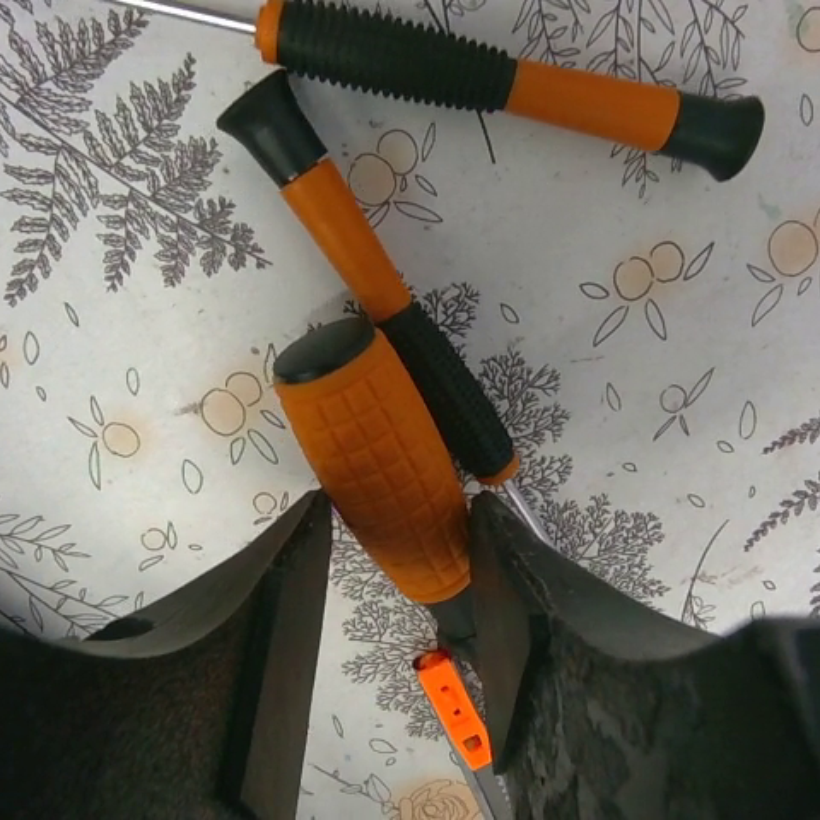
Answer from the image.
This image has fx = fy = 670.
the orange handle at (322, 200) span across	0.4 inches
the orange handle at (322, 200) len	1.2 inches
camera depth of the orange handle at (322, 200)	4.9 inches
